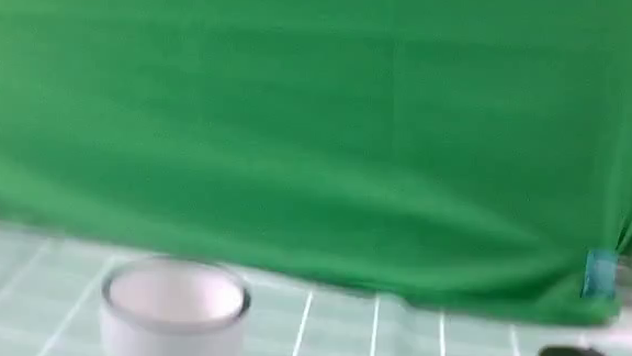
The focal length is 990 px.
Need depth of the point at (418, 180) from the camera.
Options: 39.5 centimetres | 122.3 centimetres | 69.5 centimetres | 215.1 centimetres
69.5 centimetres
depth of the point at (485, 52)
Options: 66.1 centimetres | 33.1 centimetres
66.1 centimetres
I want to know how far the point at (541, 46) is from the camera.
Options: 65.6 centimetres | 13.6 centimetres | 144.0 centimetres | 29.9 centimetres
65.6 centimetres
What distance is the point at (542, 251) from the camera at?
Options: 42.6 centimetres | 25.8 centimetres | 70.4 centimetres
70.4 centimetres
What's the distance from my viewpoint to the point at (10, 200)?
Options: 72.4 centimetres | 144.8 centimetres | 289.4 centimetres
72.4 centimetres
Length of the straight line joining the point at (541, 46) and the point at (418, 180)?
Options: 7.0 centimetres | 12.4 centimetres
12.4 centimetres
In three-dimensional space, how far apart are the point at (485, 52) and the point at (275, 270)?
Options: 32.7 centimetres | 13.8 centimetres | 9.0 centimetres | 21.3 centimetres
21.3 centimetres
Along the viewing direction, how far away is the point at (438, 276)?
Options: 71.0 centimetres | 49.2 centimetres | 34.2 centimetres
71.0 centimetres
